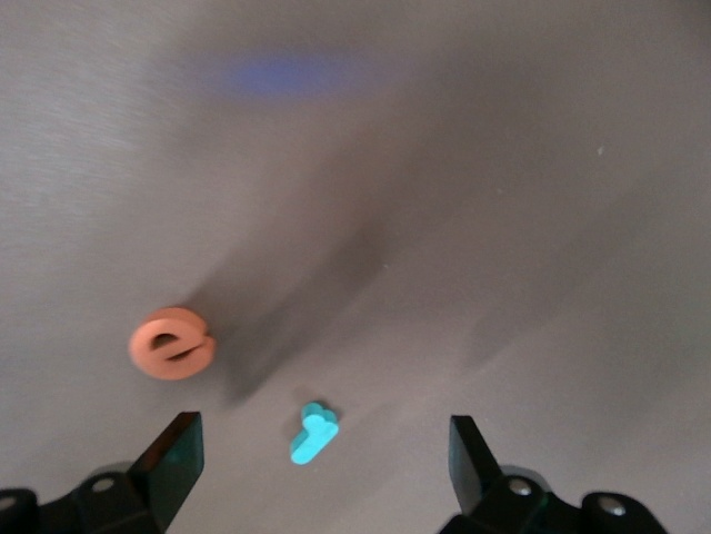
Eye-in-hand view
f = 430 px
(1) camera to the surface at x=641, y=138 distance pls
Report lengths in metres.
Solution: 0.159
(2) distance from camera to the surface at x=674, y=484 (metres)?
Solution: 0.250
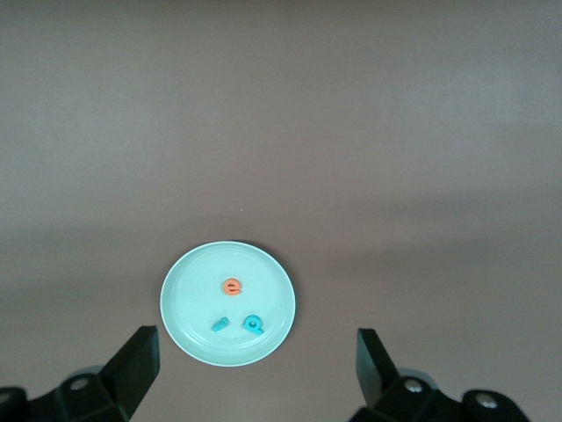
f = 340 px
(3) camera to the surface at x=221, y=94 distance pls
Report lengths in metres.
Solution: 0.467
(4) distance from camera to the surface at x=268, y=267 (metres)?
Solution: 0.505
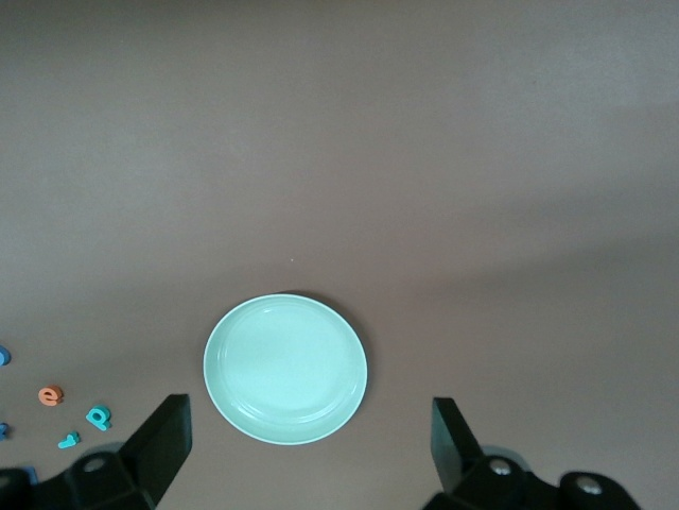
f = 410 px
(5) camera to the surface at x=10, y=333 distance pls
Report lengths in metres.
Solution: 0.526
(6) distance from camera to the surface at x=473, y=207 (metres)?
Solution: 0.465
